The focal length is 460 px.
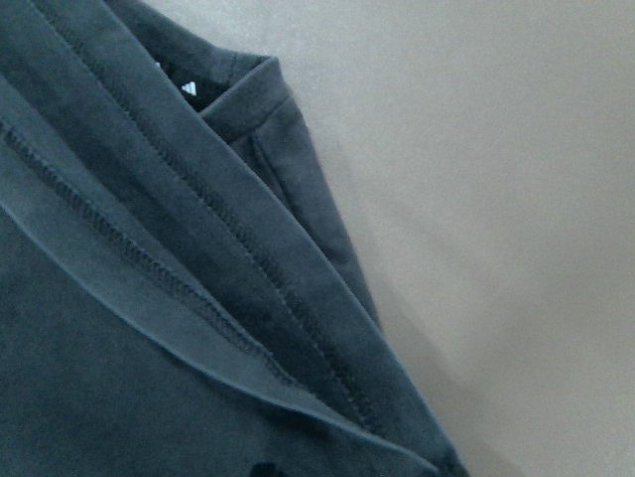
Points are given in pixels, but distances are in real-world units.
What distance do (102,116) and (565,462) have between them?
0.202 metres

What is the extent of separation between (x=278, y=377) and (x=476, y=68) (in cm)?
13.5

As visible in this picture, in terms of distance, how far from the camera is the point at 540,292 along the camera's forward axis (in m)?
0.161

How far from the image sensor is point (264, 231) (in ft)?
0.527

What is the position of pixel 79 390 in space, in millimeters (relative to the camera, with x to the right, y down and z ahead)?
(-84, 54, 161)

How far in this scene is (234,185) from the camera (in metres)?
0.164

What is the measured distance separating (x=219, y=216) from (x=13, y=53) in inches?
4.07

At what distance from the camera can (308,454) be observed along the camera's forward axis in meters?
0.161

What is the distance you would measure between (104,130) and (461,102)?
0.431 feet

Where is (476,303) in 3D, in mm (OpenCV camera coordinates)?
(56, 24, 163)

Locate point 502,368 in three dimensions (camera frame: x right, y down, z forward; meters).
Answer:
(0.064, 0.046, 0.160)

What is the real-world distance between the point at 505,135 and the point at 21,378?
0.641 ft

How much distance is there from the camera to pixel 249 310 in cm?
16.1

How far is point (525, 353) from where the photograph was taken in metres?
0.160

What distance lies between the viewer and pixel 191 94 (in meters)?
0.173

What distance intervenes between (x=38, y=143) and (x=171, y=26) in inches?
2.57

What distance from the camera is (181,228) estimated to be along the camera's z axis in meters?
0.162

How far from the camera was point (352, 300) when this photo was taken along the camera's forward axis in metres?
0.160
